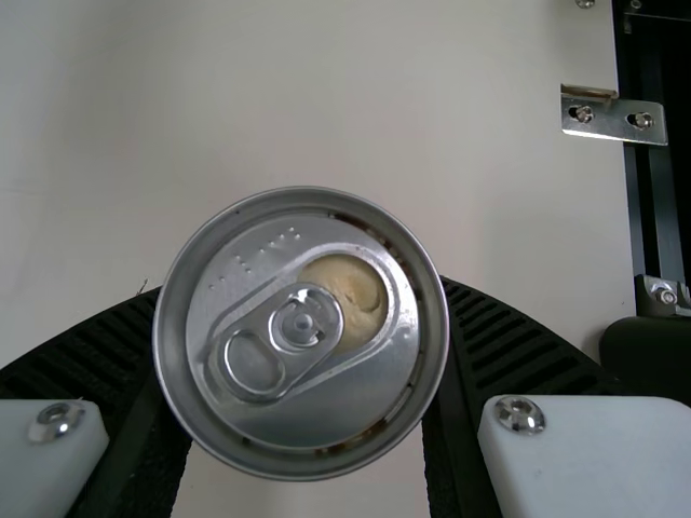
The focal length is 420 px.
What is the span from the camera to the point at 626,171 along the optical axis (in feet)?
0.869

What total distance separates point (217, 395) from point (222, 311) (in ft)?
0.055

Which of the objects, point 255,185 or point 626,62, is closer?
point 255,185

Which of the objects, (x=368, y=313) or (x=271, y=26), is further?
(x=271, y=26)

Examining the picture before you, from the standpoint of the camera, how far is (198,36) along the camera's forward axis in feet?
0.928

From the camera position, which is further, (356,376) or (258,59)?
(258,59)

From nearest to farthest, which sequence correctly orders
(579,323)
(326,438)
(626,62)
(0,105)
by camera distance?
(326,438) < (579,323) < (0,105) < (626,62)

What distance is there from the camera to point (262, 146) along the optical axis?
0.849 ft

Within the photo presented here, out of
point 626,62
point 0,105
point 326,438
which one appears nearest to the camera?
point 326,438

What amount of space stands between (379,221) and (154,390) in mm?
59

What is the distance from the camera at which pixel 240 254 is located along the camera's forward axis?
92 mm

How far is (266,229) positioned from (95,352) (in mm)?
44

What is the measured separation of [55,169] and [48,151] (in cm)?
1.4

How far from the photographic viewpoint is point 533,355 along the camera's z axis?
8.7 cm

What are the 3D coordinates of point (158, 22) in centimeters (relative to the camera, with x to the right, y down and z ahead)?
(-12.8, -15.7, 28.5)

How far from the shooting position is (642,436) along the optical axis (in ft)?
0.209

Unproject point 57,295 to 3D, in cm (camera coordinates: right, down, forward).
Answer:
(-15.6, 2.3, 22.7)

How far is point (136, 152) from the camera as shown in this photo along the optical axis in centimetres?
25.4

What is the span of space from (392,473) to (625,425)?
0.165 m

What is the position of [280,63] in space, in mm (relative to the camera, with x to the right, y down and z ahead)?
(-43, -126, 278)

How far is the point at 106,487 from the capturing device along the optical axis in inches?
2.59

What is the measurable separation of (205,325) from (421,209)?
0.183 meters

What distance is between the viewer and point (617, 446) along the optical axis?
0.063 m
